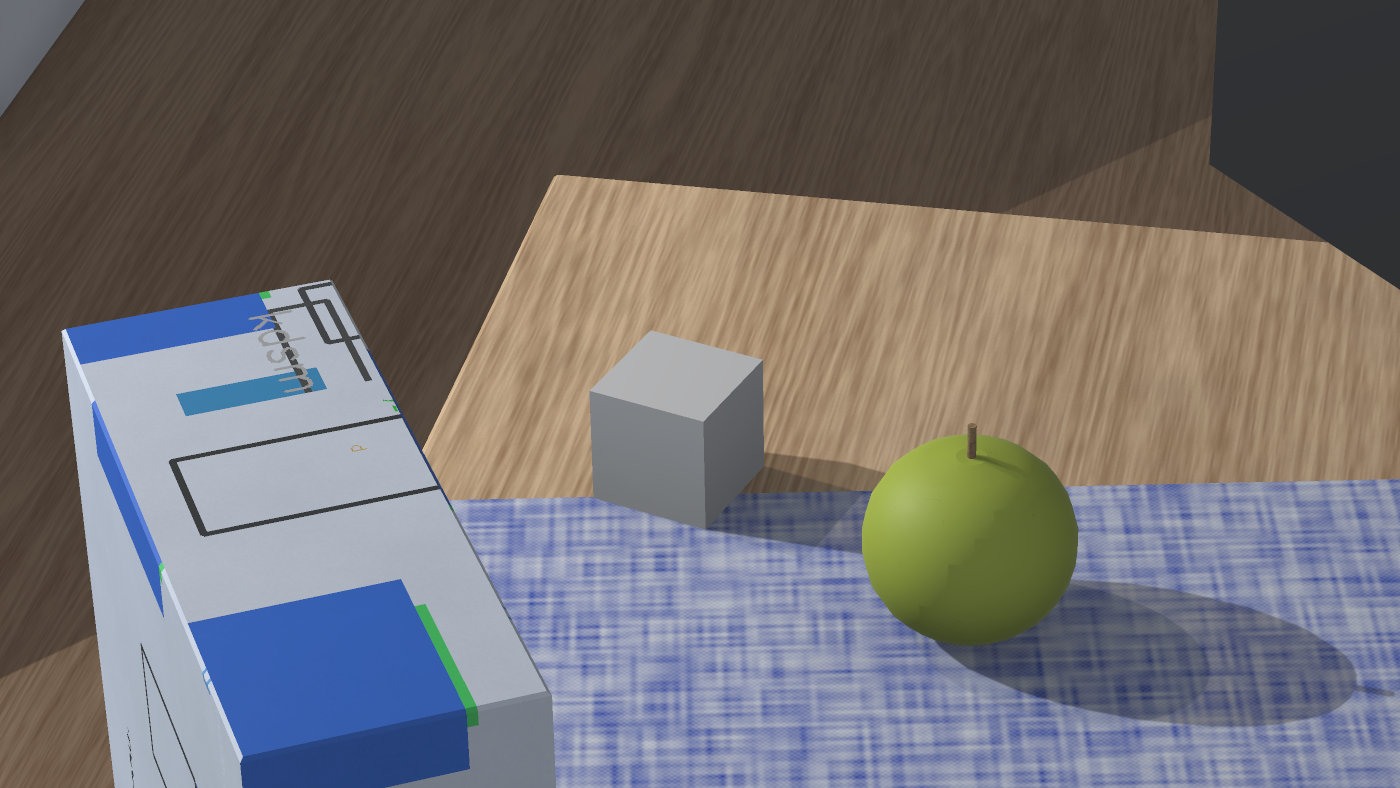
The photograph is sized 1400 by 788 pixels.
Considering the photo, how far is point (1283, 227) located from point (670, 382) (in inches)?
59.35

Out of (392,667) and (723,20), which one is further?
(723,20)

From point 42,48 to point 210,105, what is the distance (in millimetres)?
139

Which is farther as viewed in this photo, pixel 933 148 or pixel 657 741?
pixel 933 148

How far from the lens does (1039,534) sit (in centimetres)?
114.1

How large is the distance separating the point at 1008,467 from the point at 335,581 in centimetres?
35.6

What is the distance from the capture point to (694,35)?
2912mm

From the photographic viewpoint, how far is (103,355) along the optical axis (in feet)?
2.96

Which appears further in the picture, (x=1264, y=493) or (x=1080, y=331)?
(x=1080, y=331)

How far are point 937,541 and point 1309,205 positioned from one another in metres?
0.14

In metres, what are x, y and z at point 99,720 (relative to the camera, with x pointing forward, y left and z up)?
(2.252, 0.324, -0.176)

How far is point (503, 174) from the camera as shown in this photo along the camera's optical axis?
2750 millimetres

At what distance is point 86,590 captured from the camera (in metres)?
2.35

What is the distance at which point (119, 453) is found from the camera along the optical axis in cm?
86.9

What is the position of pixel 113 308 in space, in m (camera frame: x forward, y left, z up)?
(2.614, 0.367, 0.053)

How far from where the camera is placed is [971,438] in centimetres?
114.6

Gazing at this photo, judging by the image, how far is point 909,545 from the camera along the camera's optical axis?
1141 mm
